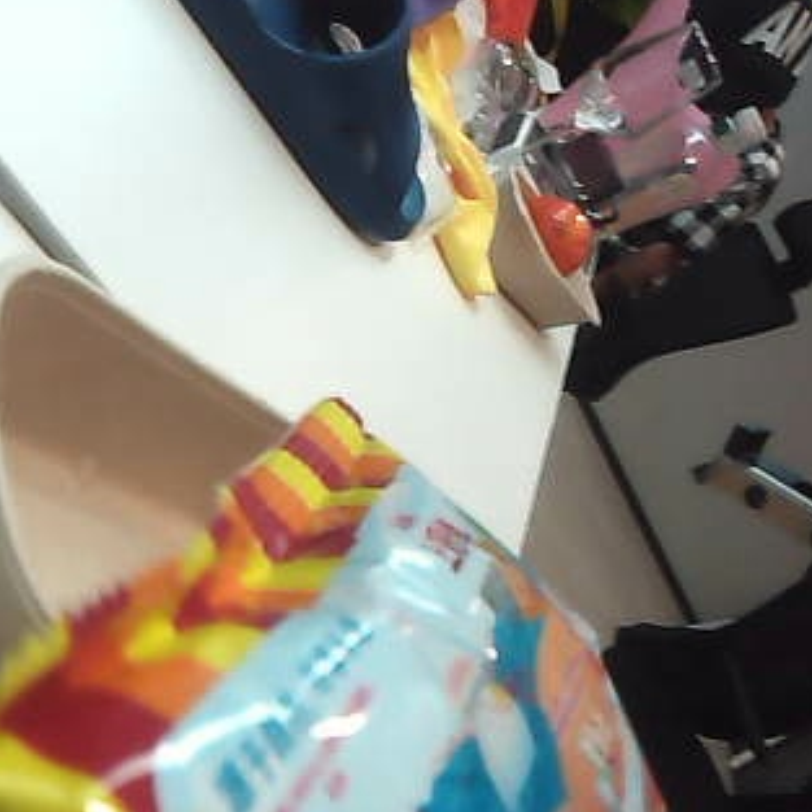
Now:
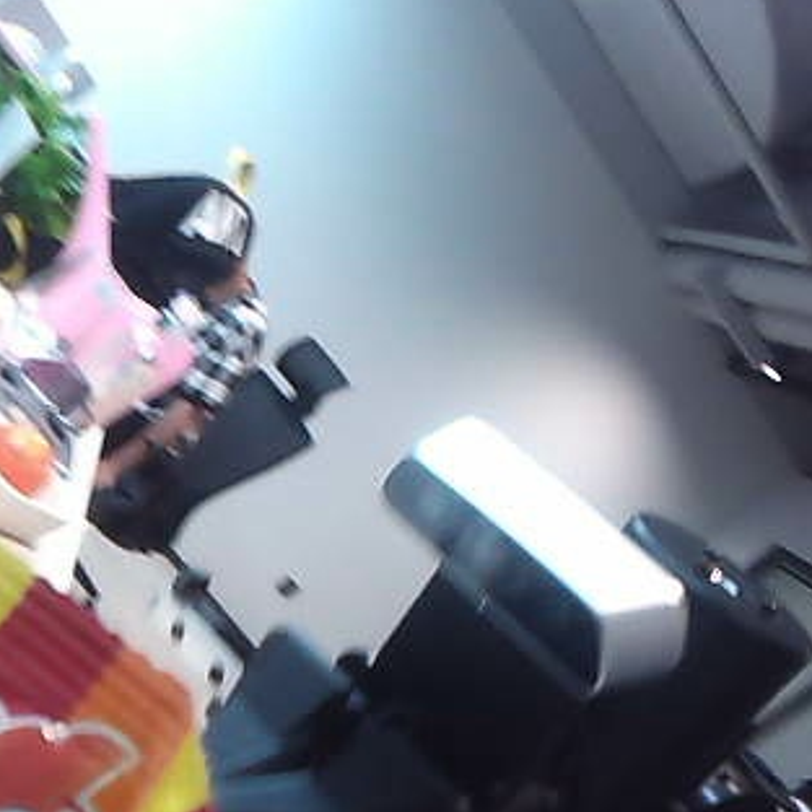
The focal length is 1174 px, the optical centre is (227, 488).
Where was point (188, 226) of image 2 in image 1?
[753, 35]
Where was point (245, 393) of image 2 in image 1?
[730, 247]
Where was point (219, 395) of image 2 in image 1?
[703, 241]
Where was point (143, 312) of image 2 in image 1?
[697, 116]
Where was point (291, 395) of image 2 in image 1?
[784, 261]
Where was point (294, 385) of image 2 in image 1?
[791, 250]
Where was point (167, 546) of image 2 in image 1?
[600, 396]
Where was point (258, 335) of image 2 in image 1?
[768, 182]
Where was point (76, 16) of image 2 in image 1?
out of view
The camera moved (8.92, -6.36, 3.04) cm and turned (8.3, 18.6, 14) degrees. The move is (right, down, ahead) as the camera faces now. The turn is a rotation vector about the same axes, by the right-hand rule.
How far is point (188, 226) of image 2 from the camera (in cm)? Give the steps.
Same point in image 1: (753, 35)
Lens distortion: small
Without the rotation = (753, 35) rotated by (-8.3, -18.6, -14) degrees = (242, 189)
Disparity in x = 242 - 188 = 54 px
Pixels from centre = 242 - 227 = 15 px
Depth = (focal length * move right - pixels from centre * move ahead) / disparity = (1174 * 8.92 - 15 * 3.04) / 54 = (10472.08 - 45.6) / 54 = 10426.48 / 54 = 193.1 cm
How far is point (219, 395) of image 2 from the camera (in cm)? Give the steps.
Same point in image 1: (703, 241)
Lens distortion: small
Without the rotation = (703, 241) rotated by (-8.3, -18.6, -14) degrees = (249, 371)
Disparity in x = 249 - 219 = 30 px
Pixels from centre = 249 - 227 = 22 px
Depth = (focal length * move right - pixels from centre * move ahead) / disparity = (1174 * 8.92 - 22 * 3.04) / 30 = (10472.08 - 66.88) / 30 = 10405.2 / 30 = 346.8 cm
